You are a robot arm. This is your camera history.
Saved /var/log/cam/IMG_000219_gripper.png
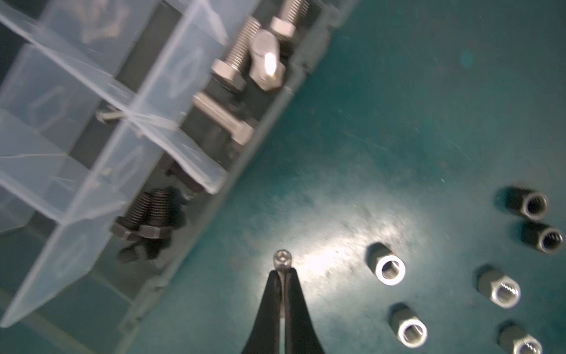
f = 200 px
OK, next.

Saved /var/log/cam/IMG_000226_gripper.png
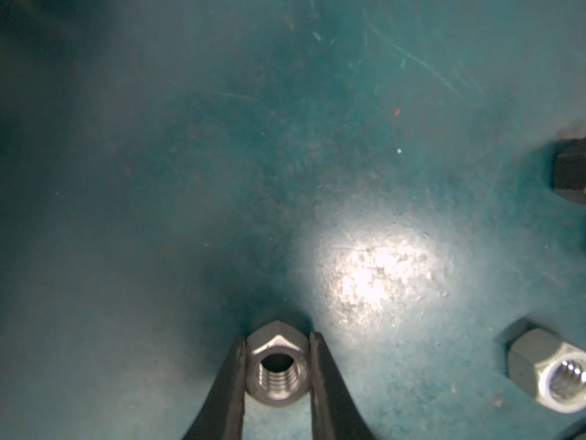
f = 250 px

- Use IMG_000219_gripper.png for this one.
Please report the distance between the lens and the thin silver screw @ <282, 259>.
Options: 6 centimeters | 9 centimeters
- 9 centimeters
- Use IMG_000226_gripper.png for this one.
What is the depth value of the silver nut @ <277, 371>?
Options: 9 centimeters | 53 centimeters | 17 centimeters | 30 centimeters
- 9 centimeters
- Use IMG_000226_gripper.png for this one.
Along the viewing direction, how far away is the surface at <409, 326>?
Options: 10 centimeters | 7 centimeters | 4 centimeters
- 10 centimeters
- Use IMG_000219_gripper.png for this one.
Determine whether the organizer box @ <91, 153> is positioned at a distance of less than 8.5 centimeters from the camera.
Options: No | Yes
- No
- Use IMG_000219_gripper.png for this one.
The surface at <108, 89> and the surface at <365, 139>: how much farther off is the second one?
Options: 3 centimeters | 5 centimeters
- 5 centimeters
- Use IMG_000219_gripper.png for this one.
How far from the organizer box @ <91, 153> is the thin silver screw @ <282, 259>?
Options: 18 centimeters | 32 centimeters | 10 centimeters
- 18 centimeters
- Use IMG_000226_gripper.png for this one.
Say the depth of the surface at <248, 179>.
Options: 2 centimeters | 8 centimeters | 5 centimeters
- 8 centimeters
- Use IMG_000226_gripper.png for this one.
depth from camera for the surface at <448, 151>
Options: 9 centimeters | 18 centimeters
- 9 centimeters
